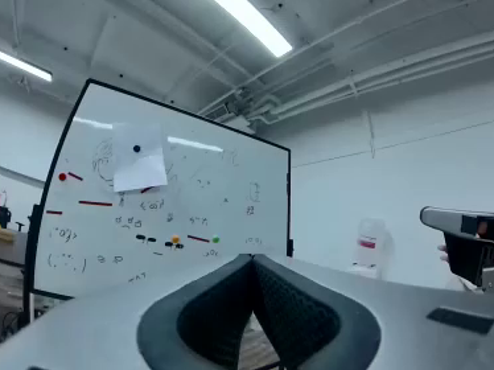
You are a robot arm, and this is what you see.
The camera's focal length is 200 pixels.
> Teleop here, how wide is the paper sheet at column 140, row 169 so I can set the jaws?
0.202 m.
> Is it the paper sheet at column 140, row 169 or the whiteboard that's farther from the camera?
The whiteboard.
